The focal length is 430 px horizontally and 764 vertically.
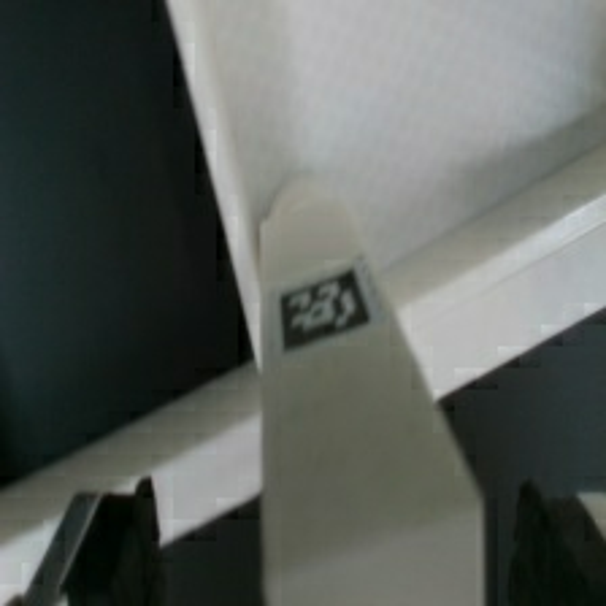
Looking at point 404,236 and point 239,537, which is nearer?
point 404,236

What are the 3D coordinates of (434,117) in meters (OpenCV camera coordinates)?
(0.053, -0.042, 0.179)

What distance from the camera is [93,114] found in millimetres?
168

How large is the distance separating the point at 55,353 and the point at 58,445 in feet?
0.086

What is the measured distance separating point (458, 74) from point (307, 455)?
0.134 m

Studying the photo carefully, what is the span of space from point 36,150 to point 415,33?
15.2 cm

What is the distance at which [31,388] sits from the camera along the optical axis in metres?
0.189

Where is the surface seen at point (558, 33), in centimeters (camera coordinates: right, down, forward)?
(10.3, -6.1, 17.6)

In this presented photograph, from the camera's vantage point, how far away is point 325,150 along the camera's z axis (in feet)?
0.582

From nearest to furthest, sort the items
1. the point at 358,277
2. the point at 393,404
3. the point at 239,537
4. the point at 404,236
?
the point at 393,404, the point at 358,277, the point at 404,236, the point at 239,537

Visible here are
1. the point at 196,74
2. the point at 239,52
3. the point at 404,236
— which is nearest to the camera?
the point at 196,74

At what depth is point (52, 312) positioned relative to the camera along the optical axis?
0.600 feet

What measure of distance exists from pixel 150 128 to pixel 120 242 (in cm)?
3.0

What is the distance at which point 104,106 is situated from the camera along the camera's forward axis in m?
0.168

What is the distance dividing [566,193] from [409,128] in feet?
0.211

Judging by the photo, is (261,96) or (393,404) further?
(261,96)

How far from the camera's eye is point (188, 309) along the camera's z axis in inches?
7.41

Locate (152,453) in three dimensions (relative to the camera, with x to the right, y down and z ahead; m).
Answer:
(-0.064, 0.036, 0.178)

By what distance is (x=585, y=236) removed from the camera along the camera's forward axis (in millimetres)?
166

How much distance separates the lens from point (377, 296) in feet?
0.346

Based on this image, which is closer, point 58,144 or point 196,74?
point 196,74

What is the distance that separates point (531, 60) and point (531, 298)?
0.183 ft

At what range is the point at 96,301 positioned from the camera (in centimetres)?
18.4
